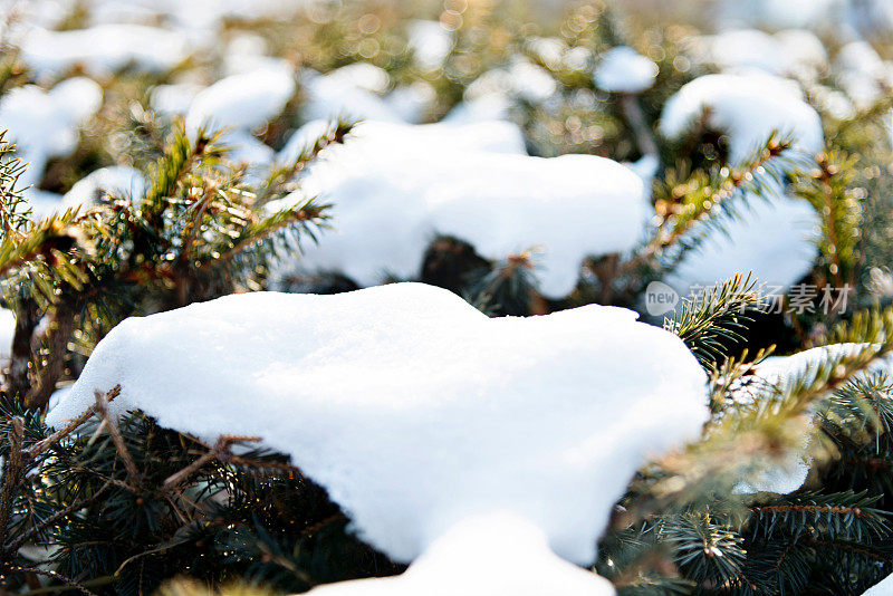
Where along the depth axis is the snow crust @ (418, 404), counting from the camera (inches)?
11.1 in.
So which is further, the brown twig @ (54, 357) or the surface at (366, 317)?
The brown twig @ (54, 357).
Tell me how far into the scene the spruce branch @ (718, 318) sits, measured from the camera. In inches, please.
13.4 in.
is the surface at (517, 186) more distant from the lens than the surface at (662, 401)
Yes.
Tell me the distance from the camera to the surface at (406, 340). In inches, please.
12.1 in.
